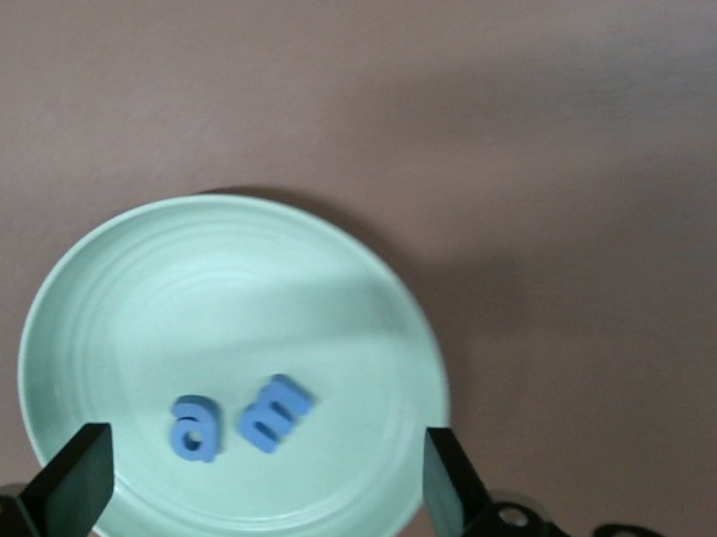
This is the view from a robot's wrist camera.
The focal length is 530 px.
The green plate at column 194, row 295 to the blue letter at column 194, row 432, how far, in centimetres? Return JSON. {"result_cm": 7.4}
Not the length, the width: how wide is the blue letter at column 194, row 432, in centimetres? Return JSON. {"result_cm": 2.4}
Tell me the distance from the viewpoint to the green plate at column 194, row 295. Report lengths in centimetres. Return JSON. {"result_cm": 25.4}
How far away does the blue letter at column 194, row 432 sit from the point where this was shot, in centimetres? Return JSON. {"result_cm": 27.0}
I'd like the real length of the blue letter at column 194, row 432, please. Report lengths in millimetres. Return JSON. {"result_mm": 34}
